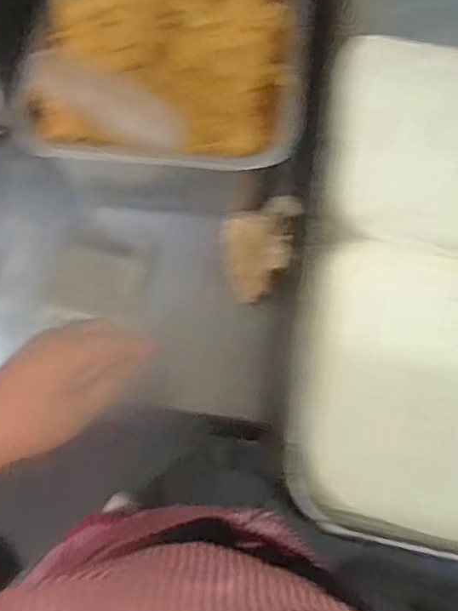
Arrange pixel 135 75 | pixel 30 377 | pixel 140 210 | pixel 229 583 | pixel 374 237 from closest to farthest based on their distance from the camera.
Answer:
1. pixel 229 583
2. pixel 30 377
3. pixel 374 237
4. pixel 135 75
5. pixel 140 210

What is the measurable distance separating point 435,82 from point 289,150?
136 mm

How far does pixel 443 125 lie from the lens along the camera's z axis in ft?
1.52

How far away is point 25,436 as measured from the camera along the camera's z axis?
0.35 meters

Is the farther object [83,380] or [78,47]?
[78,47]

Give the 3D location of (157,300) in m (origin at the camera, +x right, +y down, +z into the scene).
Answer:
(-0.080, -0.006, 0.603)

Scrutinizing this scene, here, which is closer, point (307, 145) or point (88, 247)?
point (307, 145)

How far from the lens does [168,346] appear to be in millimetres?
612

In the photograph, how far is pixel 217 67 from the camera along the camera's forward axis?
1.757ft

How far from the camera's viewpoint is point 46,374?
35.8 cm

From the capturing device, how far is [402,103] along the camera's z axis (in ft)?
1.52

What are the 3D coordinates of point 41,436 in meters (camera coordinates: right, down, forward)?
(-0.122, 0.084, 0.353)

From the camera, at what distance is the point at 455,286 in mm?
444

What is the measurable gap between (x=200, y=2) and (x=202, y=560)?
0.50 metres

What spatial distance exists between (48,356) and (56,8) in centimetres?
34.7

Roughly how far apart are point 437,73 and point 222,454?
44.5cm

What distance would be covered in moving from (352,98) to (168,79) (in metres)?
0.18

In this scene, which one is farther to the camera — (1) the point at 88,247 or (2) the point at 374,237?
(1) the point at 88,247

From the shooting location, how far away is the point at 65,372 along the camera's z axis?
0.36m

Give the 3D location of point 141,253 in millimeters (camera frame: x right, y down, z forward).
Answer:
(-98, -59, 595)

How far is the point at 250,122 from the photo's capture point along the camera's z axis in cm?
49.9

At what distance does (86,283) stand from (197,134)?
212mm

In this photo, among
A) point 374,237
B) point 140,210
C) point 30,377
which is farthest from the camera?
point 140,210
